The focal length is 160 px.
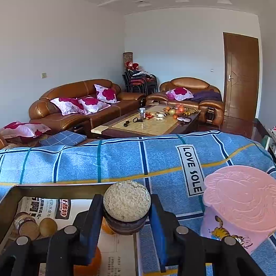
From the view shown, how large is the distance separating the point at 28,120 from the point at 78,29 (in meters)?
2.064

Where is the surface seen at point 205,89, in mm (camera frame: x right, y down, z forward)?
(1451, -1065, 3196)

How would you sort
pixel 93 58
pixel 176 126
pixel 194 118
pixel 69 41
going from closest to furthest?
pixel 176 126
pixel 194 118
pixel 69 41
pixel 93 58

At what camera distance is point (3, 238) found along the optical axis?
0.140m

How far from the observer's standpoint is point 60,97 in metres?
2.112

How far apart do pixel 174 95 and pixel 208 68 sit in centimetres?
130.0

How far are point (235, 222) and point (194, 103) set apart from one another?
9.807 feet

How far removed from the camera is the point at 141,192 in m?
0.106

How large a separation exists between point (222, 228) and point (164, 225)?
0.086m

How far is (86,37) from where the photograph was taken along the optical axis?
2.833 metres

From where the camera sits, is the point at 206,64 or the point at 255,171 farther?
the point at 206,64

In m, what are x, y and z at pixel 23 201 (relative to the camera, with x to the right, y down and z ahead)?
(-0.191, 0.102, 0.209)

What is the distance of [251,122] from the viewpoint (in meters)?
3.316

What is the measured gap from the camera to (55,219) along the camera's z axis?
0.197 meters

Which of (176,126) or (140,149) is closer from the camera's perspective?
(140,149)

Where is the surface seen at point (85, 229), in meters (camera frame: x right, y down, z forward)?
(-0.026, 0.046, 0.070)

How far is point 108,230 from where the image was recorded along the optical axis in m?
0.174

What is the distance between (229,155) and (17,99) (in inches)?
102.51

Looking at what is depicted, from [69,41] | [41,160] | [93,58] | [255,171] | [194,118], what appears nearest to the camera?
[255,171]

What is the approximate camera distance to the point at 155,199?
10.2 centimetres

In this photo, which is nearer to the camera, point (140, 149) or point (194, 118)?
point (140, 149)

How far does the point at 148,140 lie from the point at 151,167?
0.191 ft

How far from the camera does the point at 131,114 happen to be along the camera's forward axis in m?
1.905
